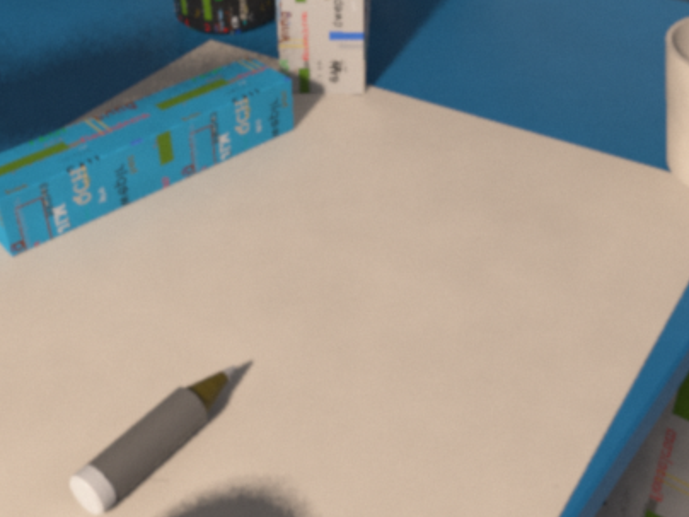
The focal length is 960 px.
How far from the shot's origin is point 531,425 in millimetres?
407

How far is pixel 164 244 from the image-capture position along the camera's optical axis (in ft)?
1.662

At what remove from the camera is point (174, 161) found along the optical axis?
0.543 m

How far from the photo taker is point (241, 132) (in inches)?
22.34

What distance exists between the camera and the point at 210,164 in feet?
1.847

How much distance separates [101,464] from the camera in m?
0.369

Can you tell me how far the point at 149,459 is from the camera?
37.9cm

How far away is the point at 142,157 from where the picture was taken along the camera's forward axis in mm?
526

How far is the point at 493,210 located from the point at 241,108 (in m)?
0.159

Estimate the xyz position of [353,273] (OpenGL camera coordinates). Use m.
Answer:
(0.005, -0.008, -0.486)

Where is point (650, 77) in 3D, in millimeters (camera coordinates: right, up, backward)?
(207, 122, -648)

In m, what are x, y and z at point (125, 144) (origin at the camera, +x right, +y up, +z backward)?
(-0.120, 0.062, -0.517)

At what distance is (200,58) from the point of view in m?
0.677
